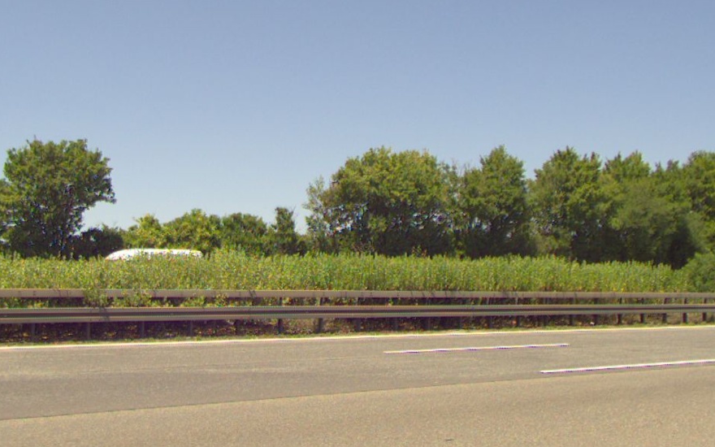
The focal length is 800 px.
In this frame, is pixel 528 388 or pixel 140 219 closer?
pixel 528 388

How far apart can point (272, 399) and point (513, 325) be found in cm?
1668

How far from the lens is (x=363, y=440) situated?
7.48m

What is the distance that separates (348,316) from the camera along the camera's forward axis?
2336 centimetres

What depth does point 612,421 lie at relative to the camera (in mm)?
9175

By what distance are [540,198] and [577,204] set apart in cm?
281

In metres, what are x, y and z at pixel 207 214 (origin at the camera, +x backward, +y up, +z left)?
(-48.09, 0.60, 9.13)

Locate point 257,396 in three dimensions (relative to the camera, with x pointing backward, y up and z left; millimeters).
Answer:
(-9793, -2052, 1243)

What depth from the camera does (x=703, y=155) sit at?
84.5 meters

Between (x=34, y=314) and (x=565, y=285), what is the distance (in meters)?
18.8

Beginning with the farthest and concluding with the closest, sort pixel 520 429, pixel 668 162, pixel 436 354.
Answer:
pixel 668 162 → pixel 436 354 → pixel 520 429

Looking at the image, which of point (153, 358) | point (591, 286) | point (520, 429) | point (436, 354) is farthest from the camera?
point (591, 286)

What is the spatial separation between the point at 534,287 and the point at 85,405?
20.7m

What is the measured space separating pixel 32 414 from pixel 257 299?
508 inches

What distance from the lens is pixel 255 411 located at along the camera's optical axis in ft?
28.7

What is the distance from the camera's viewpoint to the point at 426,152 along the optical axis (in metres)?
58.6

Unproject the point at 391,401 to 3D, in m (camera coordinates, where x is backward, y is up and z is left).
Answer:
(-9.76, -2.05, -0.39)

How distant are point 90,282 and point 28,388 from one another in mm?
8056

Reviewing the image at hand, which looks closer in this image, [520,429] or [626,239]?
[520,429]

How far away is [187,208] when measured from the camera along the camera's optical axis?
4651 centimetres

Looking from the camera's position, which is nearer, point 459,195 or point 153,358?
point 153,358

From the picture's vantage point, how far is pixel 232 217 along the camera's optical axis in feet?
161

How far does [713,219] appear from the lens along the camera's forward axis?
82.1 metres
